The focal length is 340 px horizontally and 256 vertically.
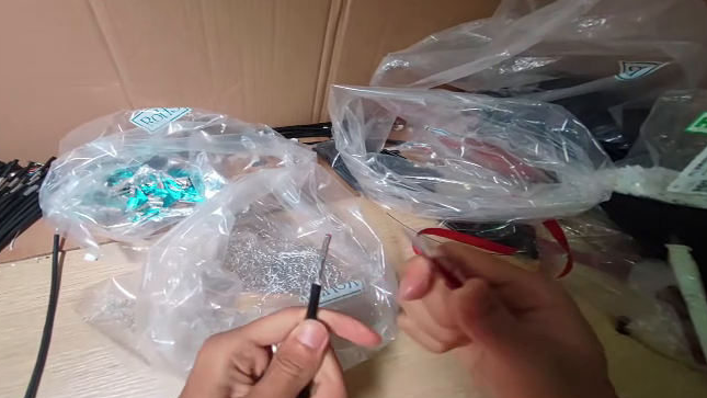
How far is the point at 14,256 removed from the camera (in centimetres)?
28.1

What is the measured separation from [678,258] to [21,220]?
2.059 ft

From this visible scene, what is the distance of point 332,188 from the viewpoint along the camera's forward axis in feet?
1.565

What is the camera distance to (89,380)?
239 mm

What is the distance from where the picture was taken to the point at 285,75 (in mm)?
414

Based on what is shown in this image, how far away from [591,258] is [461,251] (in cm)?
30.1

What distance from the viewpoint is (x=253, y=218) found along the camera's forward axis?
1.080 ft

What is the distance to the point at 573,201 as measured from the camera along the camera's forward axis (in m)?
0.343

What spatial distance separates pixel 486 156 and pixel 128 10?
17.33 inches

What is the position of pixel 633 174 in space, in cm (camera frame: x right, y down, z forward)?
(28.4, -3.8, 44.6)

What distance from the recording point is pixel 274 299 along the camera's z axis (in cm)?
29.3

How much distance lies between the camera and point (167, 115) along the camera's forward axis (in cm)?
31.9

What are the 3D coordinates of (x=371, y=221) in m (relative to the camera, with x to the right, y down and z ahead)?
(0.017, 0.033, 0.413)

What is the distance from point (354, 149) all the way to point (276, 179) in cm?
12.7

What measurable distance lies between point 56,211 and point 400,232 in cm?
34.4

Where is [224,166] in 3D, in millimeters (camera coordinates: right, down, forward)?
(-168, -56, 425)

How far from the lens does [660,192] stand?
1.405ft
